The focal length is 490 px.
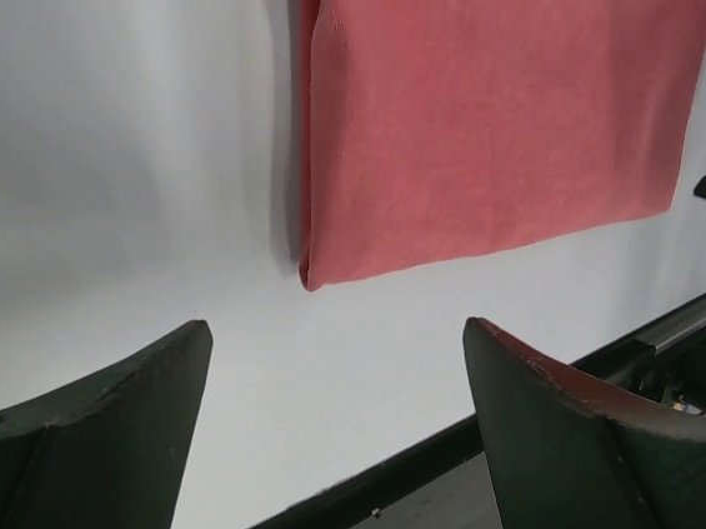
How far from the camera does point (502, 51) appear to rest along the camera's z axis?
204 mm

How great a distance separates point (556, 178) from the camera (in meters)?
0.255

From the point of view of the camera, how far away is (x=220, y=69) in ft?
0.526

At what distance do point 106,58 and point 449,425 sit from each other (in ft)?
0.873

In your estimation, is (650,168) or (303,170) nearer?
(303,170)

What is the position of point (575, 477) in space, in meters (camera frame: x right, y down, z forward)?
(0.037, 0.035, 0.081)

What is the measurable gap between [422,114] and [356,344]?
0.361 feet

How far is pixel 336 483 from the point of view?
0.266m

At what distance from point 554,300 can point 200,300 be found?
23.7 centimetres

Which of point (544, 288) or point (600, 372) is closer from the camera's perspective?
point (544, 288)

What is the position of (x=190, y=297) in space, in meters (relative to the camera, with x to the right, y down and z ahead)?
(-0.061, 0.012, 0.181)

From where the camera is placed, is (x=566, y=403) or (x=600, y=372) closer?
(x=566, y=403)

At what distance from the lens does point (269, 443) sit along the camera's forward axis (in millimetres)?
228

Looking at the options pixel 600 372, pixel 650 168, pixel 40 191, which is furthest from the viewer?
pixel 600 372

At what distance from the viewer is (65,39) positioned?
135 mm

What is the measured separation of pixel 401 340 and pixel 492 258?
0.232ft

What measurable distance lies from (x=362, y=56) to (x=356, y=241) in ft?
0.222

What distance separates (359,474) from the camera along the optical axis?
0.275 m

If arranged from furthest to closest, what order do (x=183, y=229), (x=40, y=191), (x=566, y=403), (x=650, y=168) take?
(x=650, y=168), (x=183, y=229), (x=40, y=191), (x=566, y=403)

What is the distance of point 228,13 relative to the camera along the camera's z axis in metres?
0.156

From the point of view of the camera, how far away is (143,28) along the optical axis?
0.144 meters

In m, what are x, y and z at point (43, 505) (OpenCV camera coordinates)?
(-0.042, 0.033, 0.065)

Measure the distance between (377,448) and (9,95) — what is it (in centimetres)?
23.4
